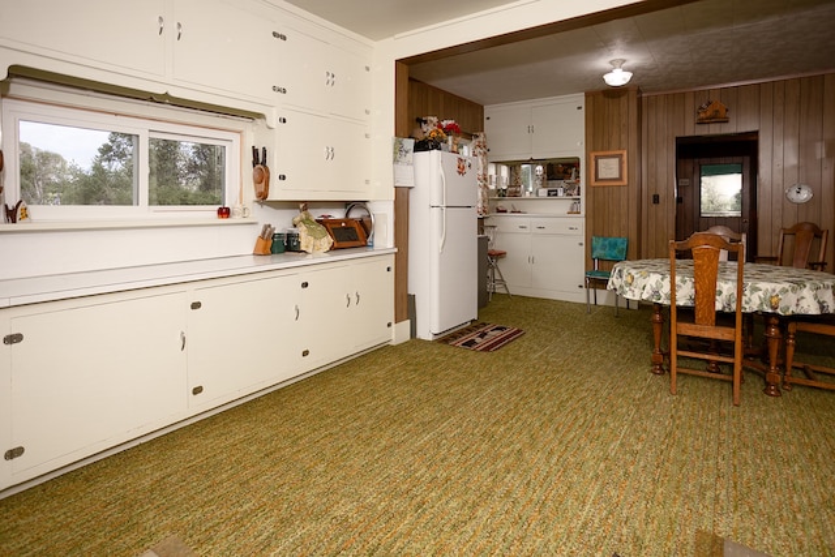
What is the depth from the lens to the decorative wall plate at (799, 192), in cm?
577.3
